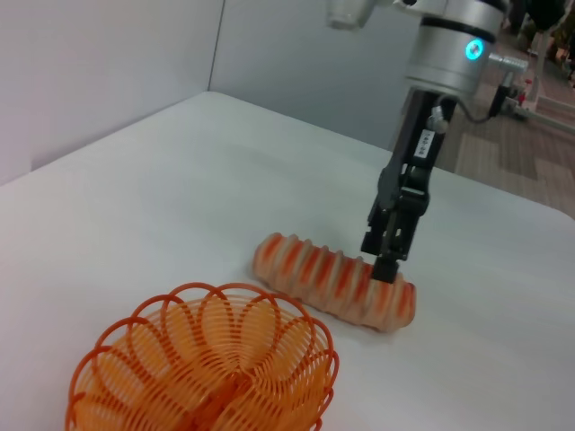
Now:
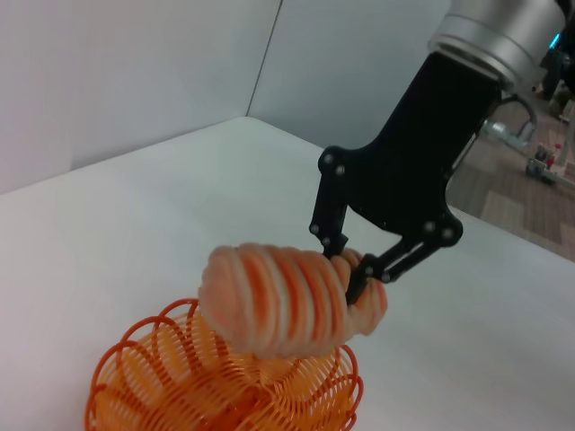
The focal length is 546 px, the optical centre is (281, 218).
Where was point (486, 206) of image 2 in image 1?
[461, 152]
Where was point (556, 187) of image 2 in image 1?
[529, 122]
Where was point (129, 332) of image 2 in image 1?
[103, 337]
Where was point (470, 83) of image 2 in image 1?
moved
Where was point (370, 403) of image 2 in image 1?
[350, 372]
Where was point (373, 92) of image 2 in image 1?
[333, 53]
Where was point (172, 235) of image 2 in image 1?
[141, 227]
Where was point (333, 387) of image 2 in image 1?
[311, 363]
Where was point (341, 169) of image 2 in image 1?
moved
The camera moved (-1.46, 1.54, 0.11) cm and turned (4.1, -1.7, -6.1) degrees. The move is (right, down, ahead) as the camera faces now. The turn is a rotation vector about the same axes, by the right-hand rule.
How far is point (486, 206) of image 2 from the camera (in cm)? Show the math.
Same point in image 1: (461, 152)
Lens distortion: small
Without the rotation = (461, 152) rotated by (-4.1, 1.7, 6.1) degrees = (482, 211)
Disparity in y = 211 − 206 = 5 px, too small to triangulate
Depth ≈ 295.3 cm
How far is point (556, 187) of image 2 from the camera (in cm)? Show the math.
Same point in image 1: (529, 122)
Lens distortion: small
Without the rotation = (529, 122) rotated by (-4.1, 1.7, 6.1) degrees = (553, 188)
Disparity in x = 553 − 556 = -3 px, too small to triangulate
Depth ≈ 375.2 cm
